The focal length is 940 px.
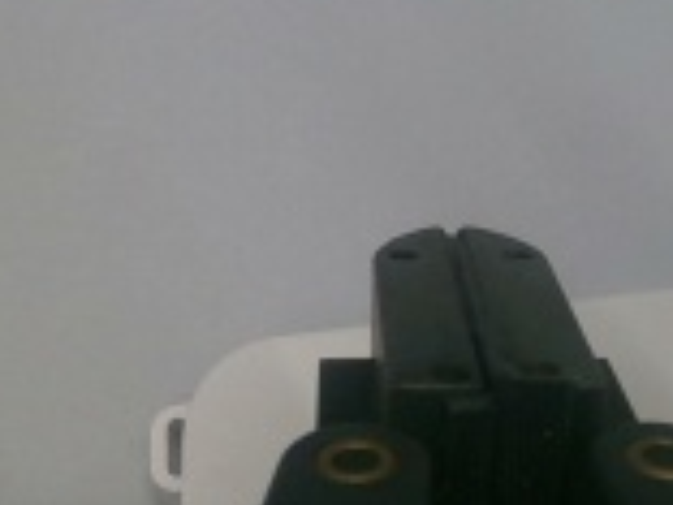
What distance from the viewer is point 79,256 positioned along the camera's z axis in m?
0.203

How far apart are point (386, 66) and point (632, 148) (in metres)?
0.058

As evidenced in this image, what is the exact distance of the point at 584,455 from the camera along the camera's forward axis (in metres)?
0.071

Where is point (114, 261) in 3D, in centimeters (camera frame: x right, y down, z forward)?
(-4.8, 0.2, 20.2)

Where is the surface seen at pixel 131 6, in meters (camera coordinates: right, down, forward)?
(-0.050, -0.061, 0.231)

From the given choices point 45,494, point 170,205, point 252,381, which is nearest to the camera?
point 252,381

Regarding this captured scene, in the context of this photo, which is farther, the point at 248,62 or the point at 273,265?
the point at 248,62

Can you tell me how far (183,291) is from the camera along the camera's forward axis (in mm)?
197

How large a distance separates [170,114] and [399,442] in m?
0.158

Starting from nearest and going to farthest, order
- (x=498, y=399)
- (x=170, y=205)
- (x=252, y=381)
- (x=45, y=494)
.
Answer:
(x=498, y=399) → (x=252, y=381) → (x=45, y=494) → (x=170, y=205)

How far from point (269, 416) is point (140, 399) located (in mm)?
46

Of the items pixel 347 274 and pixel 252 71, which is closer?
pixel 347 274

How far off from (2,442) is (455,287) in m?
0.130

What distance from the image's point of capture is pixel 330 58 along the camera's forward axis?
21.9cm

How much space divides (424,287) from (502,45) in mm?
139

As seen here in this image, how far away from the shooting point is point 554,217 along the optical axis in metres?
0.196

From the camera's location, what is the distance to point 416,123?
8.24 inches

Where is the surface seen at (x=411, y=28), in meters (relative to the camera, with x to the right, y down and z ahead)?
(0.018, -0.053, 0.220)

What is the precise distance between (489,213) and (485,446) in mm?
128

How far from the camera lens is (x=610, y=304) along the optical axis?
0.155 m

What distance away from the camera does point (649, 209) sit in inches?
7.68

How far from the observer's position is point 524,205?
19.8 cm

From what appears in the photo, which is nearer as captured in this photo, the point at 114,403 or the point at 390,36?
the point at 114,403
